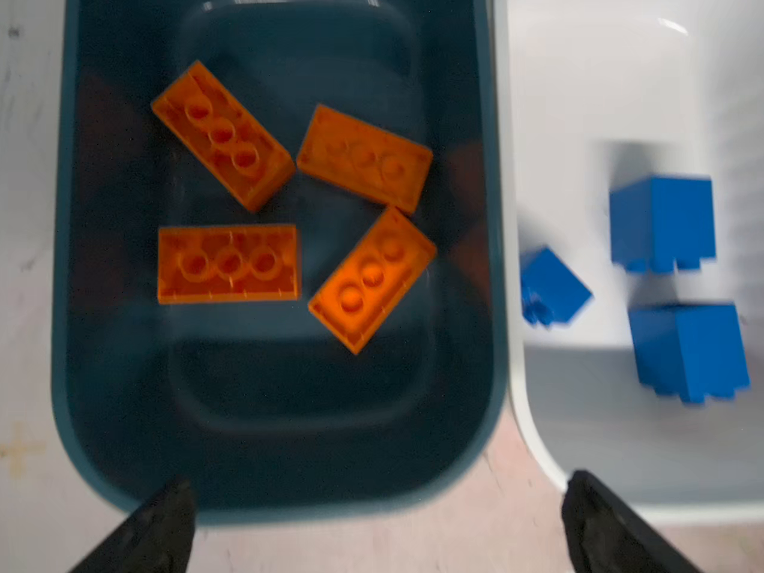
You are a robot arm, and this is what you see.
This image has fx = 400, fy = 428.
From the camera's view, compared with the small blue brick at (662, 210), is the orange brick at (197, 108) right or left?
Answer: Left
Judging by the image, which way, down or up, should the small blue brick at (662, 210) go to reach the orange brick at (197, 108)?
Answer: Up
